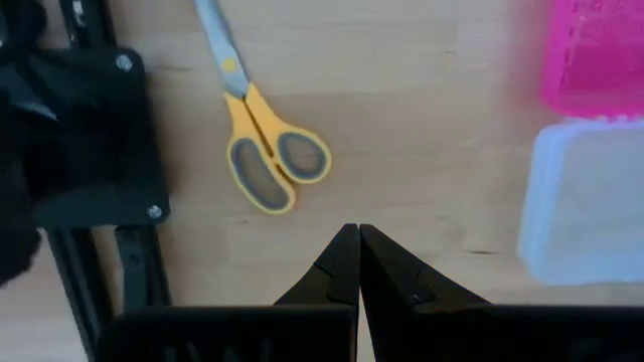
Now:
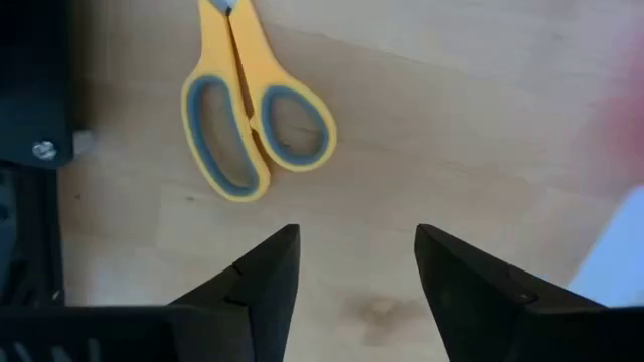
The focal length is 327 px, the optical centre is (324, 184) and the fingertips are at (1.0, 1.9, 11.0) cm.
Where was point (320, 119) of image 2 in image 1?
[317, 146]
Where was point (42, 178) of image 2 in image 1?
[150, 231]
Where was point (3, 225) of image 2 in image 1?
[138, 268]
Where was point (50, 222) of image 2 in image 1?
[159, 261]
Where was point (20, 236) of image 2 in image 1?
[147, 273]
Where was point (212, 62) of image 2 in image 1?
[241, 130]
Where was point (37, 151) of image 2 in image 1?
[151, 213]
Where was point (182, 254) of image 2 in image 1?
[249, 262]
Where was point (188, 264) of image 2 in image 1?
[257, 267]
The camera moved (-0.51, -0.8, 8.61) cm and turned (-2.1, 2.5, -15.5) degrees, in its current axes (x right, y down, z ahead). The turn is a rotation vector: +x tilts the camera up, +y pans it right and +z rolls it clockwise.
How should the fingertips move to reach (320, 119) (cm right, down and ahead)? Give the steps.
Same point in image 1: (317, 146)
Lens distortion: small
Without the rotation = (317, 146) rotated by (2.1, -2.5, 15.5) degrees = (315, 131)
Parallax in y = 131 - 119 = 12 px
Pixels from centre = 131 - 184 = -53 px
Depth = (focal length · move down - pixels from centre · move ahead) / parallax = (327 · (-0.8) - (-53) · 8.61) / 12 = (-261.6 - (-456.33)) / 12 = 194.73 / 12 = 16.2 cm
Right of the camera = (x - centre x) · depth / focal length = (320 - 324) · 16.2 / 327 = -0.2 cm
Down from the camera = (y - centre y) · depth / focal length = (119 - 184) · 16.2 / 327 = -3.2 cm
From the fingertips = (right, down, depth) - fingertips = (-0.2, -3.2, 16.2) - (1.0, 1.9, 11.0) = (-1.2, -5.1, 5.2) cm
Between the fingers? no
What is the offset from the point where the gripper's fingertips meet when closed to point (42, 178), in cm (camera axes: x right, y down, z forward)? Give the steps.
Same point in image 1: (150, 231)
Lens distortion: small
Without the rotation = (150, 231) rotated by (2.1, -2.5, 15.5) degrees = (127, 169)
Parallax in x = 127 - 42 = 85 px
Pixels from centre = 127 - 324 = -197 px
Depth = (focal length · move right - pixels from centre · move ahead) / parallax = (327 · (-0.51) - (-197) · 8.61) / 85 = (-166.77 - (-1696.17)) / 85 = 1529.4 / 85 = 18.0 cm
Right of the camera ≈ -15.8 cm
Down from the camera ≈ -0.4 cm
From the fingertips = (right, down, depth) - fingertips = (-15.8, -0.4, 18.0) - (1.0, 1.9, 11.0) = (-16.8, -2.3, 7.0) cm
Between the fingers? no
